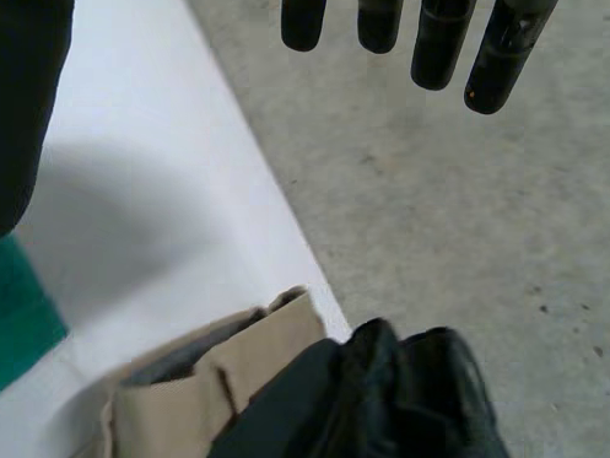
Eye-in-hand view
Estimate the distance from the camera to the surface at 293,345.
0.242 m
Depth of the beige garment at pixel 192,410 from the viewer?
0.149 m
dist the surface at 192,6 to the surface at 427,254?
0.385 m
